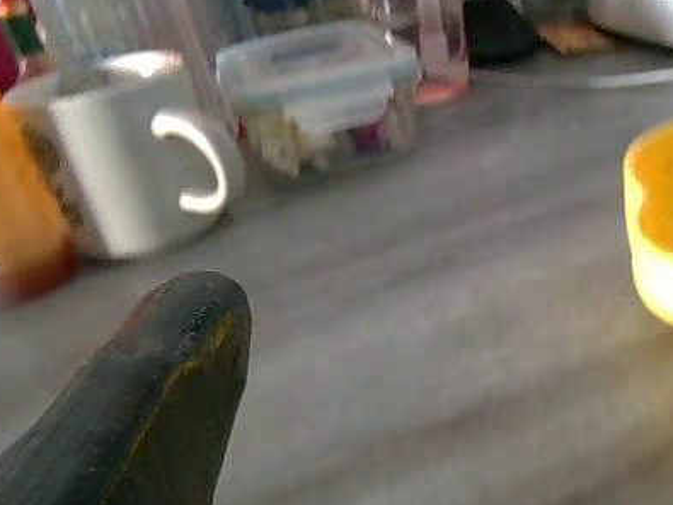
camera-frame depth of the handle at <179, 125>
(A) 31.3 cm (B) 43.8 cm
(A)

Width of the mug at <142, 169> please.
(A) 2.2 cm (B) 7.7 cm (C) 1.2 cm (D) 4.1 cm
(B)

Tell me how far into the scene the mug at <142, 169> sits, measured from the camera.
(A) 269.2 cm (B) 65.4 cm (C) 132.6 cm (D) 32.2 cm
(D)

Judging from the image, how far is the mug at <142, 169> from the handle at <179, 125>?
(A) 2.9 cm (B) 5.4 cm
(A)

